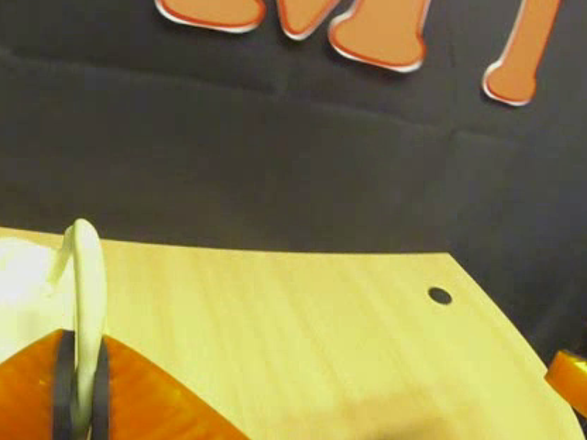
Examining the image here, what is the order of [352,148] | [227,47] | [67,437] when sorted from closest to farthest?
[67,437], [227,47], [352,148]

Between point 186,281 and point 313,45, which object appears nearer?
point 313,45

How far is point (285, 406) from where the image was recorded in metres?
0.573

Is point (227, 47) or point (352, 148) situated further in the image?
point (352, 148)

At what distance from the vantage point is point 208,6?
438mm

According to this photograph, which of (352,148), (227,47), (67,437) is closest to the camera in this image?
(67,437)

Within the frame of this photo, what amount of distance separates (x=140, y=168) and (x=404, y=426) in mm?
575

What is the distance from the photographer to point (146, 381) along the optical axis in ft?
0.385

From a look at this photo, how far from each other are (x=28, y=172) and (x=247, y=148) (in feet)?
0.982

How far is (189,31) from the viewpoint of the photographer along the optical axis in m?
0.456

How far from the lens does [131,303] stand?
0.641 m

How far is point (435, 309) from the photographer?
2.842ft

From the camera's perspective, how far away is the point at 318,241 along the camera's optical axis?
798mm

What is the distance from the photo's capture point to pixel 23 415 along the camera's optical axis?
0.288 feet

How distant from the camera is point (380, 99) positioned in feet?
2.001

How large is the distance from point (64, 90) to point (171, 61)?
13.4cm

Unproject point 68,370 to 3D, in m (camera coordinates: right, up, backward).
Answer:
(-0.059, -0.052, -0.112)

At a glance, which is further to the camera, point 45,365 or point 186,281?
point 186,281

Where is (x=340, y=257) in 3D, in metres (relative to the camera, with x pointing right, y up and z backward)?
(0.101, -0.086, -0.932)

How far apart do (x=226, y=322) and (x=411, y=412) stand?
0.343m

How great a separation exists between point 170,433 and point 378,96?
0.583 meters

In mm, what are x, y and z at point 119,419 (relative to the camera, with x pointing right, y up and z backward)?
(-37, -58, -98)

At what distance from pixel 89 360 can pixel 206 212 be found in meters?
0.554
